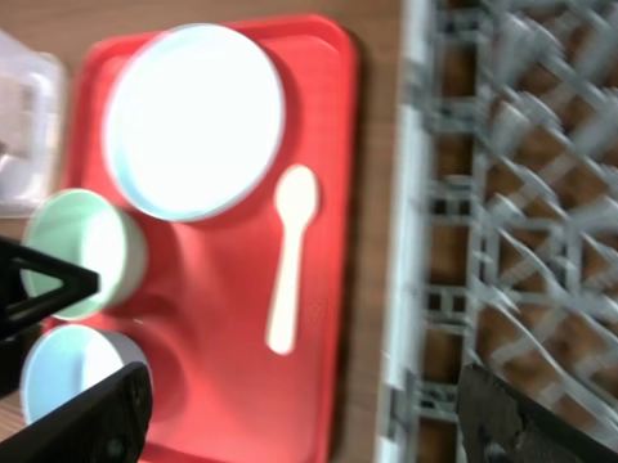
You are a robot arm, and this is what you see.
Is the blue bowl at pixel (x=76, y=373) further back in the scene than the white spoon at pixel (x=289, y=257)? yes
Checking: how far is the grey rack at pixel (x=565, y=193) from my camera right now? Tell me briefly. Somewhere near 29.3 centimeters.
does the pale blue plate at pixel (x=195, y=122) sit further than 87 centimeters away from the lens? no
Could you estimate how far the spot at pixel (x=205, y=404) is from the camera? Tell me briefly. It's about 36.8 centimeters away.
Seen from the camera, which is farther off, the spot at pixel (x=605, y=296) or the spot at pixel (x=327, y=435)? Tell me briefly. The spot at pixel (x=327, y=435), by depth.
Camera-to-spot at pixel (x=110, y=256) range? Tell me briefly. I'd say 41.1 centimeters.
